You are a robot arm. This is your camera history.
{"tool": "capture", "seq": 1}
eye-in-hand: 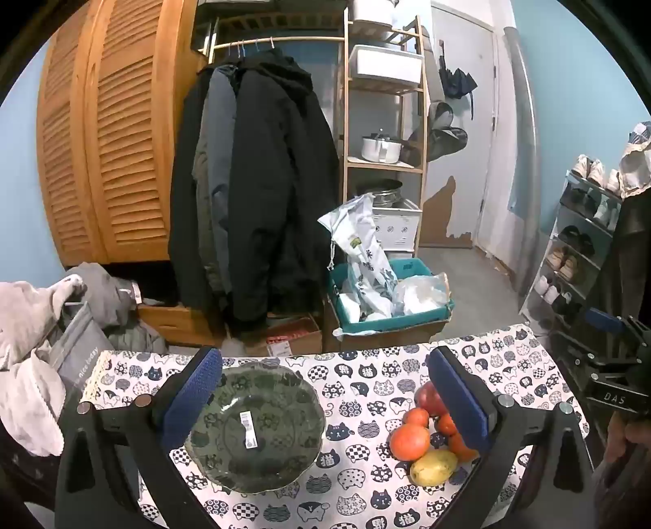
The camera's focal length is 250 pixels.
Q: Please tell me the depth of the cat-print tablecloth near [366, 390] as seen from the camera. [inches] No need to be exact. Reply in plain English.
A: The cat-print tablecloth near [366, 390] is at a depth of 17 inches.
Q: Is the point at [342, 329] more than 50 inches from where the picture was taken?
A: nope
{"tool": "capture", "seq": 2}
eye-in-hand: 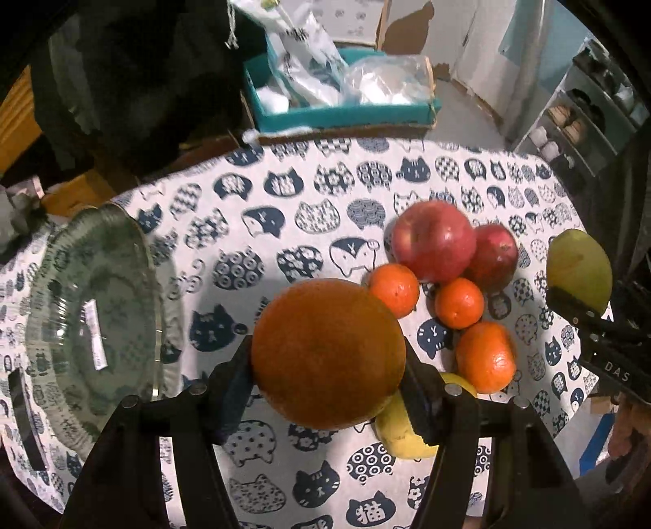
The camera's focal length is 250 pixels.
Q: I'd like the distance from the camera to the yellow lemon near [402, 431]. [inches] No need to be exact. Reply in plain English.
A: The scene depth at the yellow lemon near [402, 431] is 5 inches.
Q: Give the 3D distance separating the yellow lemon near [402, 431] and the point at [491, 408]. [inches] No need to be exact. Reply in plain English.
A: Measured point to point, the yellow lemon near [402, 431] and the point at [491, 408] are 3 inches apart.
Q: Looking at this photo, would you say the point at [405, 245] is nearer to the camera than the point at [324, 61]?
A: yep
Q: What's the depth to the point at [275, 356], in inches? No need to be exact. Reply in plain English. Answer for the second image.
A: The camera's distance to the point at [275, 356] comes out to 3 inches.
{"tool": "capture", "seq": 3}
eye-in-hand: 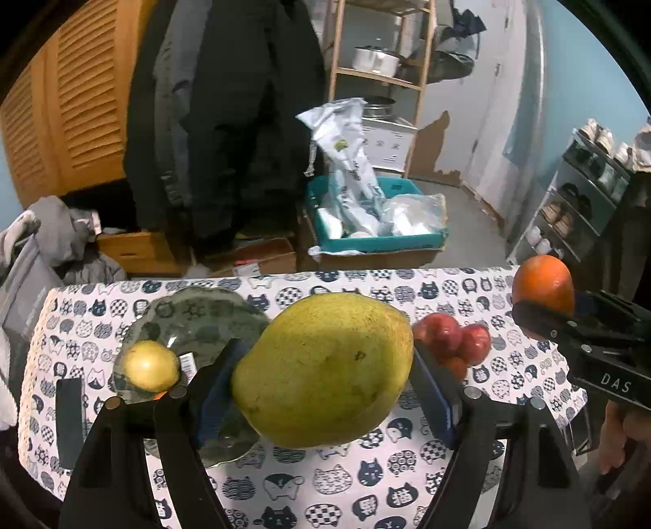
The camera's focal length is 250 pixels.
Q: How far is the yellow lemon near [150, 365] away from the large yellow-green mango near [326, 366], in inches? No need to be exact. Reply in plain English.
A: The actual distance between the yellow lemon near [150, 365] and the large yellow-green mango near [326, 366] is close to 11 inches.
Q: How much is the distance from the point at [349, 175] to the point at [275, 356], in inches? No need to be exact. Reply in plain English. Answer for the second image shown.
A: Going straight from the point at [349, 175] to the point at [275, 356] covers 8 inches.
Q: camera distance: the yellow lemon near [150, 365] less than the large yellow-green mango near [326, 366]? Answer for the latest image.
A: nope
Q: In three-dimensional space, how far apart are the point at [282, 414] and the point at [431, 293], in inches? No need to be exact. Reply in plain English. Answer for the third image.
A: The distance from the point at [282, 414] to the point at [431, 293] is 16 inches.
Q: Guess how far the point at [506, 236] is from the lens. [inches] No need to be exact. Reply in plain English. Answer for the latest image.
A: The camera is separated from the point at [506, 236] by 52 inches.
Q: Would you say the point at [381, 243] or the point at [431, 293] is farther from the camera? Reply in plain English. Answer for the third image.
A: Between the point at [381, 243] and the point at [431, 293], the object deeper in the scene is the point at [381, 243].
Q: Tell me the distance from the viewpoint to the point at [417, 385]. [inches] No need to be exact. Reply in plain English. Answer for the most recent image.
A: The range from the camera to the point at [417, 385] is 4 inches.
